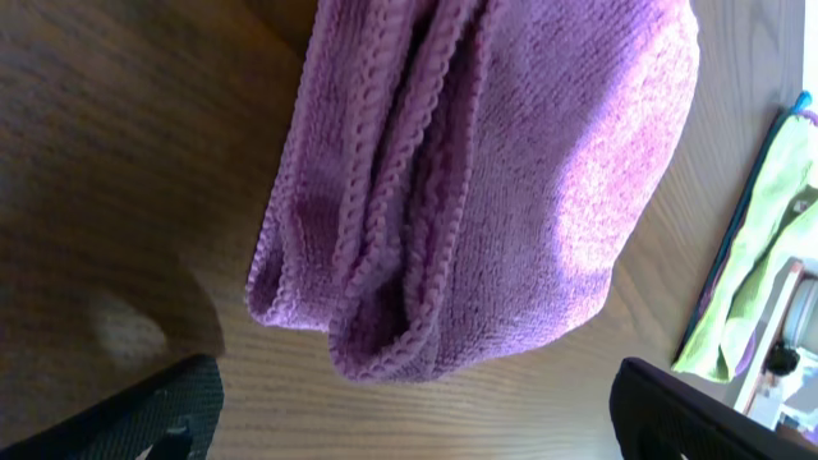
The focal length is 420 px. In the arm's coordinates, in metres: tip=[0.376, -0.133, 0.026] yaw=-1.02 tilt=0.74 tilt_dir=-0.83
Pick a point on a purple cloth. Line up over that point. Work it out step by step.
Purple cloth: at (490, 116)
Going straight down, the gripper lands at: (408, 377)
Offset right in the image ≈ 0.021 m
Offset up in the image ≈ 0.057 m
Image right, in the arm's axes = (cos(yaw), sin(yaw)) = (cos(-1.02), sin(-1.02)) = (0.523, -0.852)
Image up, in the arm's axes = (-sin(yaw), cos(yaw)) = (0.852, 0.523)
Move = offset right × image right + offset up × image up = 0.021 × (0.523, -0.852) + 0.057 × (0.852, 0.523) = (0.060, 0.012) m
Goal = tip + move = (0.376, -0.133) + (0.060, 0.012) = (0.436, -0.121) m
Distance to move = √(0.060² + 0.012²) = 0.061 m
Lined up to begin with (within 0.02 m)? 0.061 ≥ 0.02, so no
